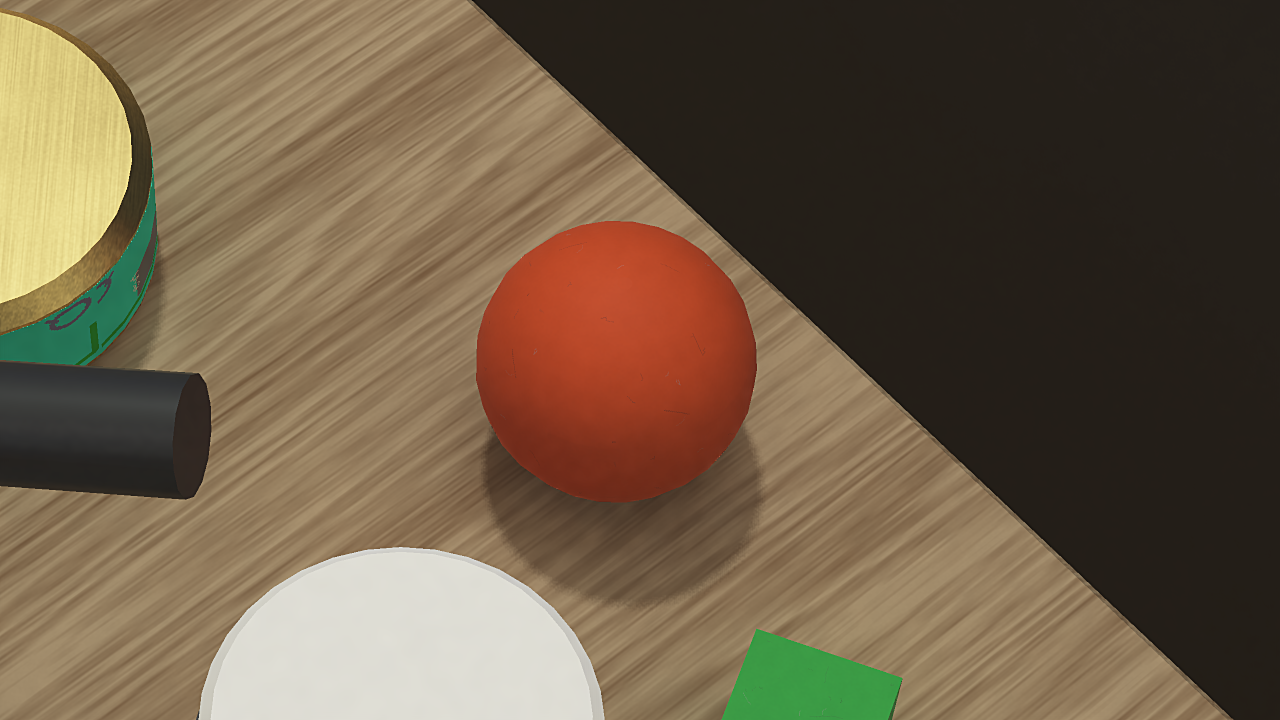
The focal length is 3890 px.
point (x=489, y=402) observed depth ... 77.6 centimeters
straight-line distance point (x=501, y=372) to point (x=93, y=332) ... 9.0 centimeters
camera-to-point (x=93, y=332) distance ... 79.8 centimeters
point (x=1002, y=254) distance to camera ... 100.9 centimeters
